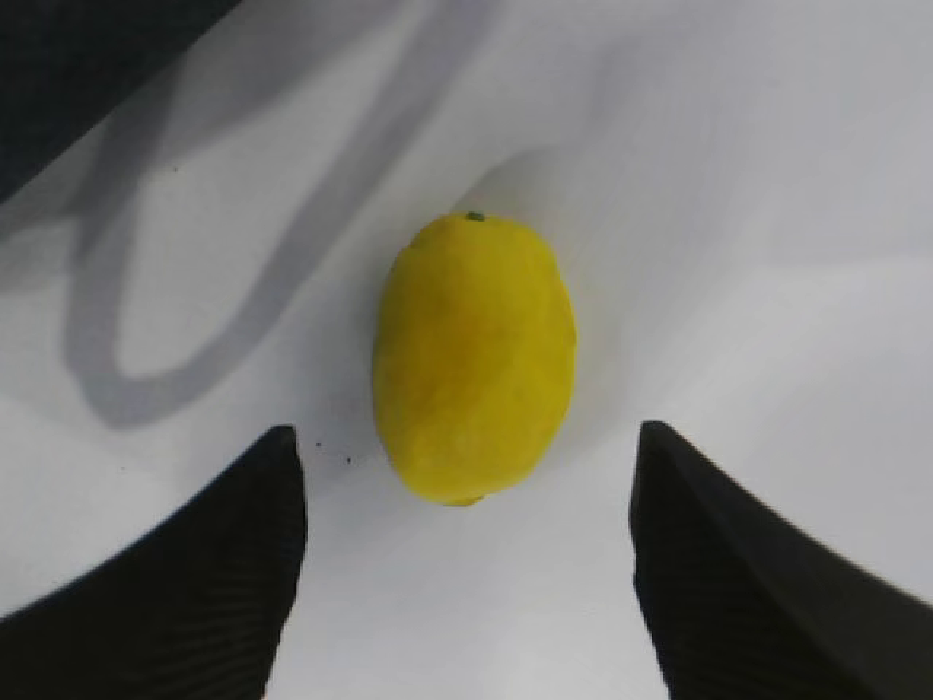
Q1. Camera distance of the lemon at (474, 358)?
A1. 162 millimeters.

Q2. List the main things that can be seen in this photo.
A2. A yellow lemon-like fruit, dark gripper fingers, a white surface, a dark object at the top-left corner

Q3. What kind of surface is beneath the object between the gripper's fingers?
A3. A plain white surface

Q4. Estimate the physical length of the lemon at (474, 358) from the picture.
A4. 74 millimeters.

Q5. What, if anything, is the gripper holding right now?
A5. Nothing

Q6. how wide would u say the lemon at (474, 358) is
A6. 51 millimeters.

